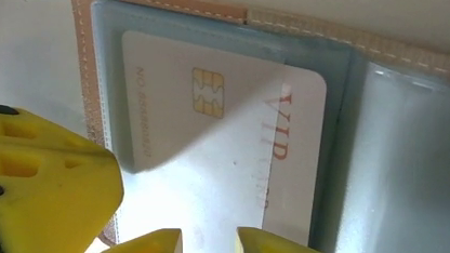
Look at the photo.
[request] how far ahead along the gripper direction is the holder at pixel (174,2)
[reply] 3.9 cm
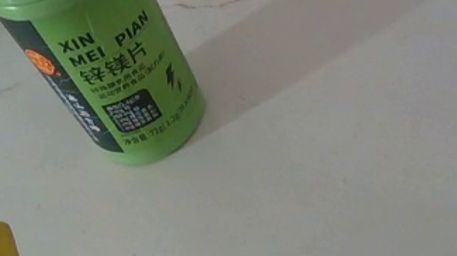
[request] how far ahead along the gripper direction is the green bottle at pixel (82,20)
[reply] 9.1 cm
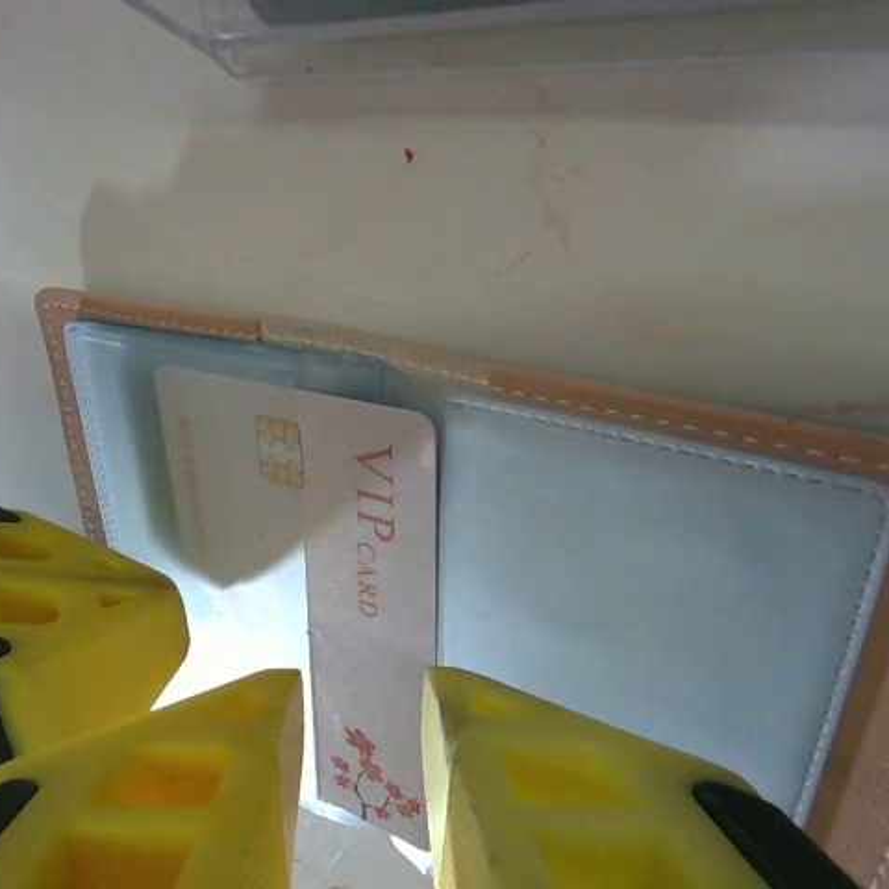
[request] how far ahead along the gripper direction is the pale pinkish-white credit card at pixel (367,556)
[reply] 3.1 cm
